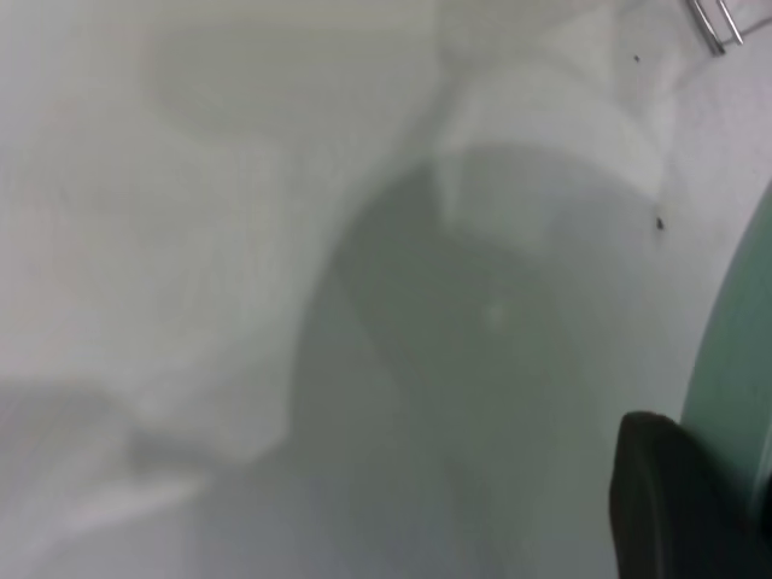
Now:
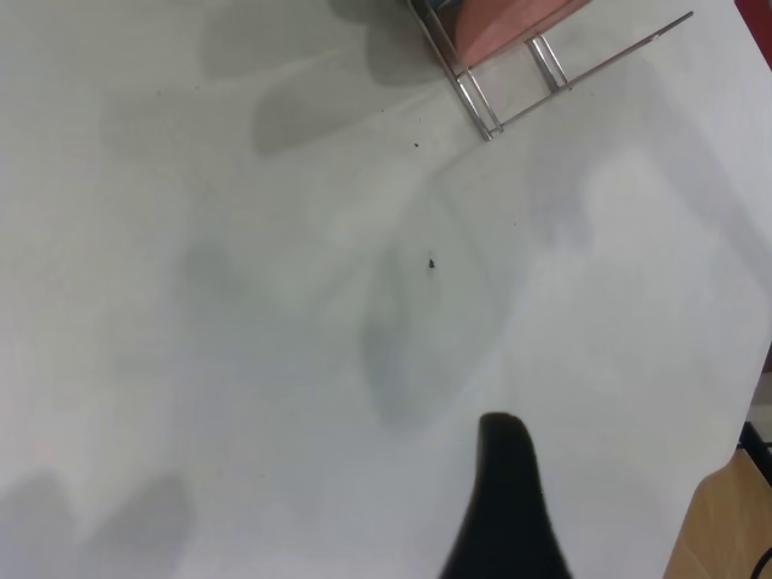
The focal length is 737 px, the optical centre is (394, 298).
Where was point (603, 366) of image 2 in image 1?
out of view
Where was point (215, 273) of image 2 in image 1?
[394, 238]
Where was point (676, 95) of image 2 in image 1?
out of view
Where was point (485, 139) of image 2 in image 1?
[714, 53]
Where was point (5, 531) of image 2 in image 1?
out of view
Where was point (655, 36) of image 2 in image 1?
out of view
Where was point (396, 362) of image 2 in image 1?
[622, 361]
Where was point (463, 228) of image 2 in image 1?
[696, 174]
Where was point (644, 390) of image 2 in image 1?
out of view
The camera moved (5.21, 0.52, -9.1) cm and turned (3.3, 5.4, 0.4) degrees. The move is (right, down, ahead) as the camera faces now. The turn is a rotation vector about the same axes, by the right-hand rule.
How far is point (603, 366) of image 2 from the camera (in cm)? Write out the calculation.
Same point in image 1: out of view, so can't triangulate
Depth by eye ~ 44.9 cm
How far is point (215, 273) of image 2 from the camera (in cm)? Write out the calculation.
Same point in image 1: (394, 238)
Lens distortion: small
With the camera's turn undone = (394, 238) rotated by (-3.3, -5.4, -0.4) degrees = (324, 281)
Parallax in x = 324 - 215 = 109 px
Pixels from centre = 324 - 394 = -70 px
Depth = (focal length * move right - pixels from centre * move ahead) / parallax = (737 * 5.21 - (-70) * (-9.1)) / 109 = (3839.77 - 637) / 109 = 3202.77 / 109 = 29.4 cm
